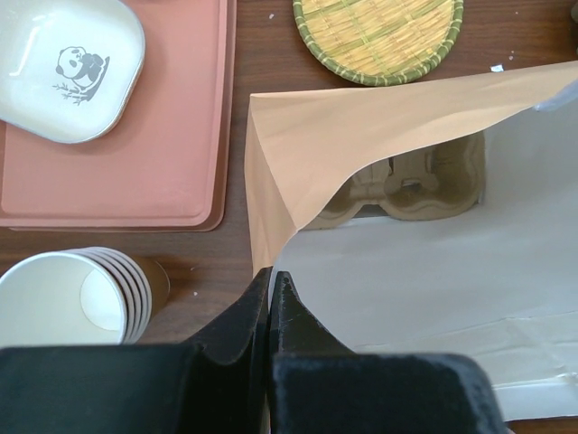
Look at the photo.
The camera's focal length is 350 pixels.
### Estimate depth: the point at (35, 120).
321 mm

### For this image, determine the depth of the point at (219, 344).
75 mm

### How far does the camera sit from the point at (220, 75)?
343 mm

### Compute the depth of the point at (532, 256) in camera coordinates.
413 mm

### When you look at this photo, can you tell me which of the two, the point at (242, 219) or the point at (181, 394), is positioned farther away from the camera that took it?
The point at (242, 219)

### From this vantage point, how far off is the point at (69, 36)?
343 mm

